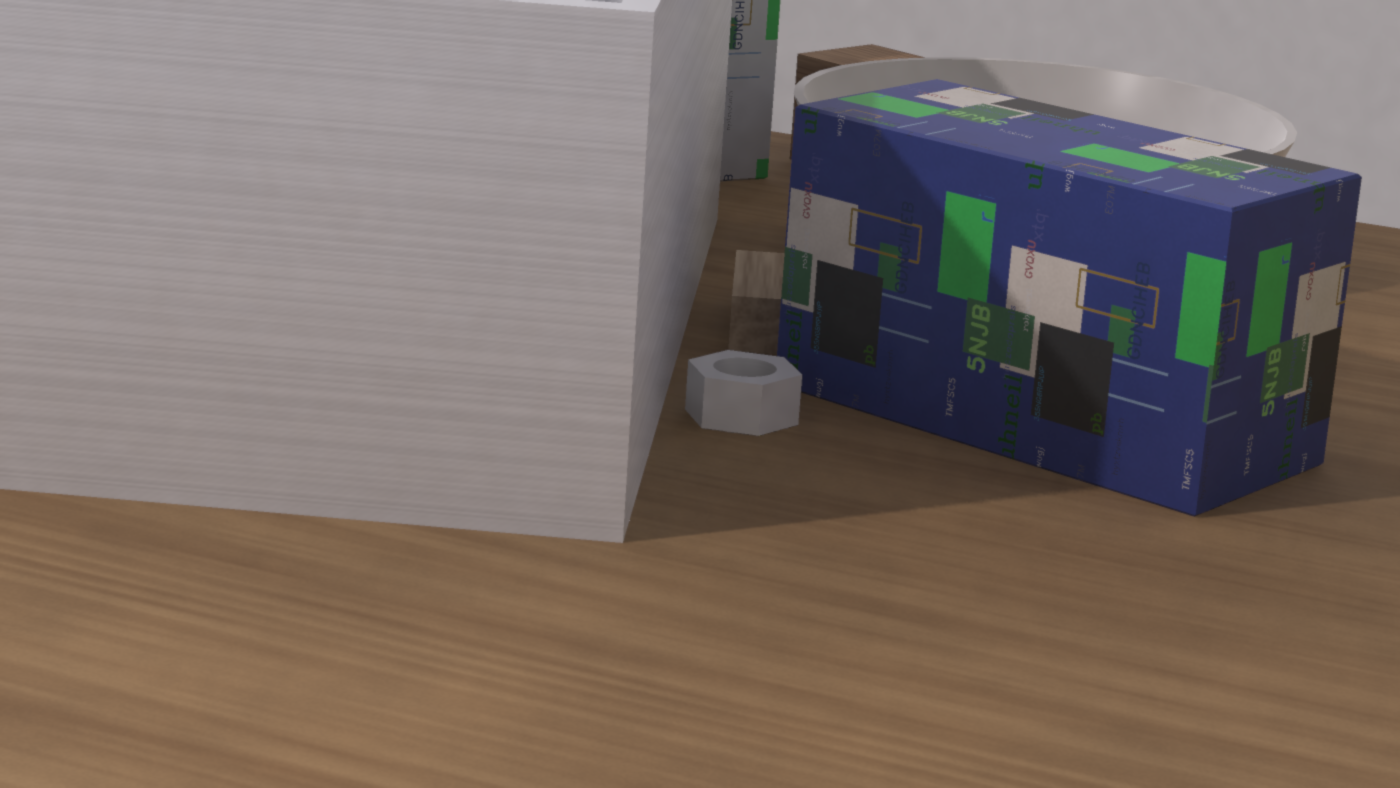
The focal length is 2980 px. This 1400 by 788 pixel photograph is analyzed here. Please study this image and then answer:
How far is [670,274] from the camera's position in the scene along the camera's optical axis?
75.2cm

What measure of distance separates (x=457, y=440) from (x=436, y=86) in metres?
0.080

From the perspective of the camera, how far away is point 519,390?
0.659 meters

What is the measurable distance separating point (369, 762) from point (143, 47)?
7.08 inches

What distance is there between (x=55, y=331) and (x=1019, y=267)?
0.758ft

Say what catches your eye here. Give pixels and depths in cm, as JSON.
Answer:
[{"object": "box", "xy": [1068, 288], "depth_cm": 72.0}]

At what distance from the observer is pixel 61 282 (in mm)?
660

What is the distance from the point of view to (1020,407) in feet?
2.415

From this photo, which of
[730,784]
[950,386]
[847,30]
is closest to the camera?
[730,784]

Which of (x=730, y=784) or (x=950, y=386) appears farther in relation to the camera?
(x=950, y=386)

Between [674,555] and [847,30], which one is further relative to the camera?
[847,30]

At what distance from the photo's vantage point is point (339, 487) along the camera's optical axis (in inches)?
26.34

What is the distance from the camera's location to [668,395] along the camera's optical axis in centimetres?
77.4

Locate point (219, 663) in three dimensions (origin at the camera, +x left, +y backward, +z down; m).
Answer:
(0.095, -0.589, 0.053)

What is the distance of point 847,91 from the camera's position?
0.970 metres

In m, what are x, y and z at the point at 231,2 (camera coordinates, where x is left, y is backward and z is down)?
(0.100, -0.638, -0.084)

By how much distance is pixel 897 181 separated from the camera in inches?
29.45

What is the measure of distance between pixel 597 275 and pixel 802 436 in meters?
0.116
